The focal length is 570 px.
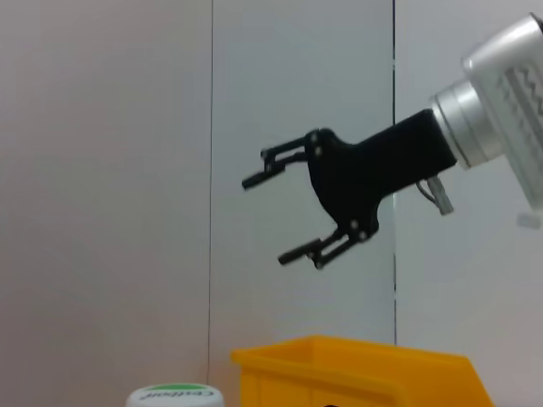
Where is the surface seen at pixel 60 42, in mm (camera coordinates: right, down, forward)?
(-178, -136, 489)

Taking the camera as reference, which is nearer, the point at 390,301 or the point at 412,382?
the point at 412,382

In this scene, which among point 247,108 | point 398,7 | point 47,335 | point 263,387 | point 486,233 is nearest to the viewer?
point 47,335

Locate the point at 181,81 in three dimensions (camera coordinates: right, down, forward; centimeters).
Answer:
(-9.2, -12.5, 58.9)

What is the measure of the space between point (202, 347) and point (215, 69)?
0.299 meters

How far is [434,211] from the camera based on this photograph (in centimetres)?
87.9

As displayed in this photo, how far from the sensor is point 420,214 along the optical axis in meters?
0.892

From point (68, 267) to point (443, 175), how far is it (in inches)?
23.20

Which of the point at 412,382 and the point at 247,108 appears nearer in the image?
the point at 412,382

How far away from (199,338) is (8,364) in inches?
7.71

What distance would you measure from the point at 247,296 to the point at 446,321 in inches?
14.25

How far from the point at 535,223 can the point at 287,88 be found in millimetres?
389

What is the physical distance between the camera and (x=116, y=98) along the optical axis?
52.9 cm

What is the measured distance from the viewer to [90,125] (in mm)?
508

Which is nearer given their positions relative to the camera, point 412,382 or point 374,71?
point 412,382

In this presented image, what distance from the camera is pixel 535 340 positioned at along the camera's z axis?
785 millimetres

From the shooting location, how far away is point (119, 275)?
1.715 feet

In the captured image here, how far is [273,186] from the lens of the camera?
691 millimetres

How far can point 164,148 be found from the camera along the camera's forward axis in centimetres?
56.9

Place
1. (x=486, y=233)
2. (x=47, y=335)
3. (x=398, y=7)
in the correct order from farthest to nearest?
1. (x=398, y=7)
2. (x=486, y=233)
3. (x=47, y=335)

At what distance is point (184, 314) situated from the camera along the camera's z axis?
58.0 cm

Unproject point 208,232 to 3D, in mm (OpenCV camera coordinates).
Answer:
(-67, 31, 608)

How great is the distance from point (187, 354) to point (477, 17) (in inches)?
25.39
